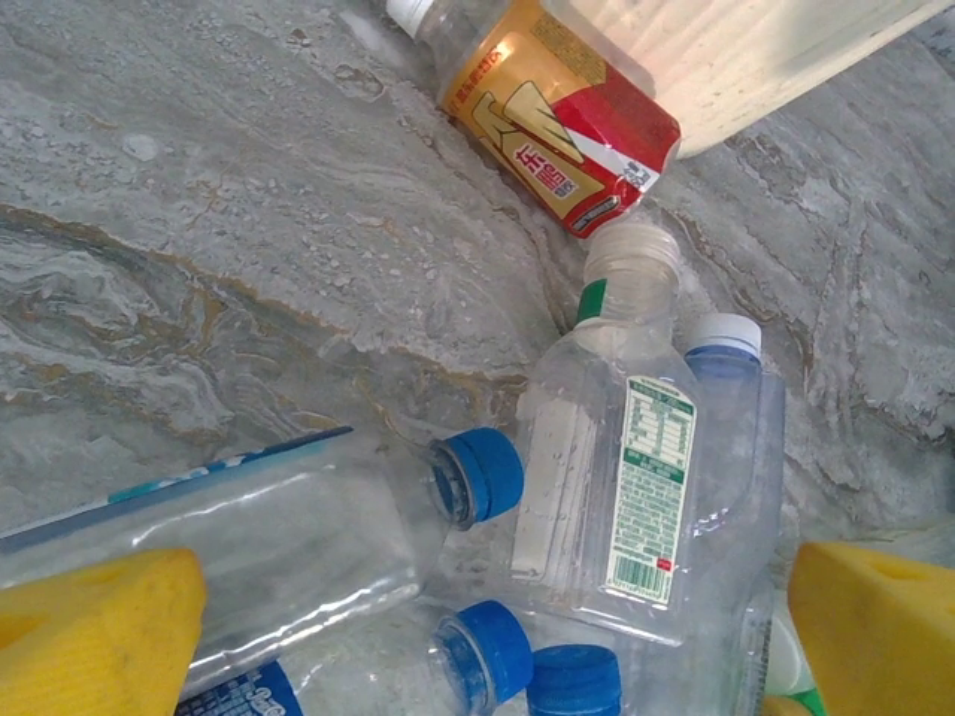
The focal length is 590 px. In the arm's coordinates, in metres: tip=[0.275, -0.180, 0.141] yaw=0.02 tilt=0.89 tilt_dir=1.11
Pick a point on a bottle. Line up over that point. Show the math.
Bottle: at (317, 533)
Where the gripper would land: (354, 566)
Gap right in the image: about -0.012 m
Gap up in the image: about 0.008 m
Image right, in the arm's axes = (cos(yaw), sin(yaw)) = (cos(0.02), sin(0.02)) = (1.000, 0.020)
Image up, in the arm's axes = (-sin(yaw), cos(yaw)) = (-0.020, 1.000)
Move = gap right * image right + gap up * image up = -0.012 * (1.000, 0.020) + 0.008 * (-0.020, 1.000) = (-0.012, 0.008) m
Target = tip + move = (0.275, -0.180) + (-0.012, 0.008) = (0.263, -0.172) m
Length of the move = sqrt((-0.012)^2 + 0.008^2) = 0.014 m
Lined up before moving (within 0.02 m)? 0.014 < 0.02, so yes
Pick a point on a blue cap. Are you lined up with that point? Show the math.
Blue cap: at (488, 461)
Where the gripper would land: (354, 566)
Gap right in the image: about 0.043 m
Gap up in the image: about 0.031 m
Image right, in the arm's axes = (cos(yaw), sin(yaw)) = (cos(0.02), sin(0.02)) = (1.000, 0.020)
Image up, in the arm's axes = (-sin(yaw), cos(yaw)) = (-0.020, 1.000)
Move = gap right * image right + gap up * image up = 0.043 * (1.000, 0.020) + 0.031 * (-0.020, 1.000) = (0.042, 0.032) m
Target = tip + move = (0.275, -0.180) + (0.042, 0.032) = (0.317, -0.148) m
Length of the move = sqrt(0.042^2 + 0.032^2) = 0.053 m
Lined up (within 0.02 m)? 0.053 >= 0.02, so no
